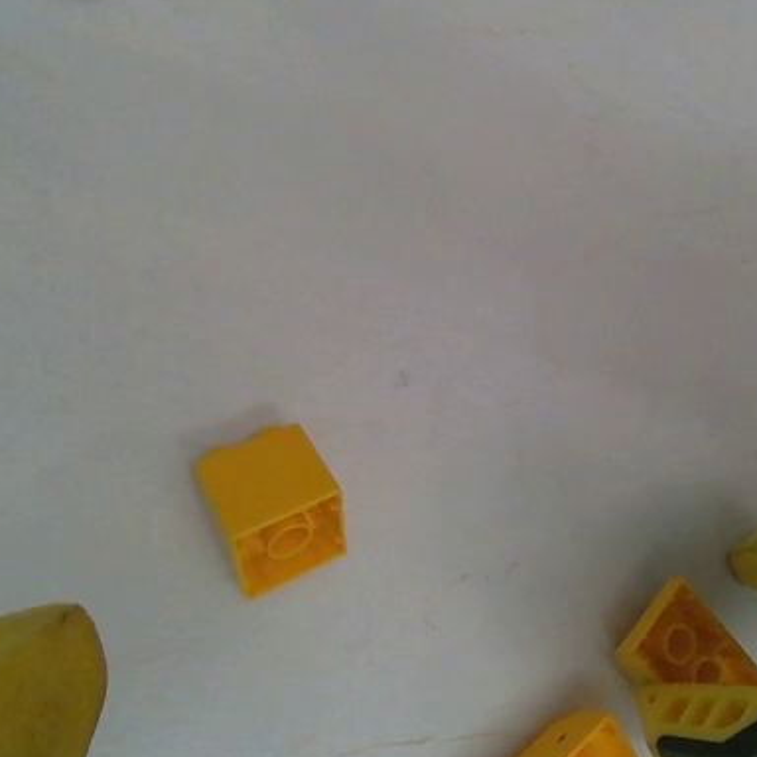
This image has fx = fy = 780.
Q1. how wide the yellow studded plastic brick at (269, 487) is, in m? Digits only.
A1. 0.031

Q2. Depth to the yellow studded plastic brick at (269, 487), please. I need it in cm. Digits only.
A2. 20.8

